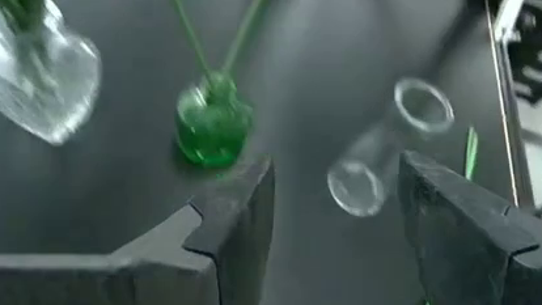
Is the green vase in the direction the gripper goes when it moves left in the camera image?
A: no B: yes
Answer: B
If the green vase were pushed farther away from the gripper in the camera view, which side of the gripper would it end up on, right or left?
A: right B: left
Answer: B
